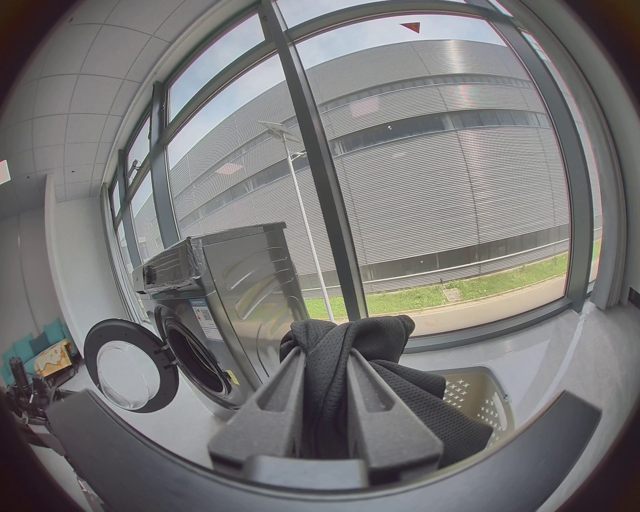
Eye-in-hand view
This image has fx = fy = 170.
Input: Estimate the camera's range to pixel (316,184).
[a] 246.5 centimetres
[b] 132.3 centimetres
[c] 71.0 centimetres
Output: c
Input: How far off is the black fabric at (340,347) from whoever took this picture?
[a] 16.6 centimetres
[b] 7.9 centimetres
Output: b
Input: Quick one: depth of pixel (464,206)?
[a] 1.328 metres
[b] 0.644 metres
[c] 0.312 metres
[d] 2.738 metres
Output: b
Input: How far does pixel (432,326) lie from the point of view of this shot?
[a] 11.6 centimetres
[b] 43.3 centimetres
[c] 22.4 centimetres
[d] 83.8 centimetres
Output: d
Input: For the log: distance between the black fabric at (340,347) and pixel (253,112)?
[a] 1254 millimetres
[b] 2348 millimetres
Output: a
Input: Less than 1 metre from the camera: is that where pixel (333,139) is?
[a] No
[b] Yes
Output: b
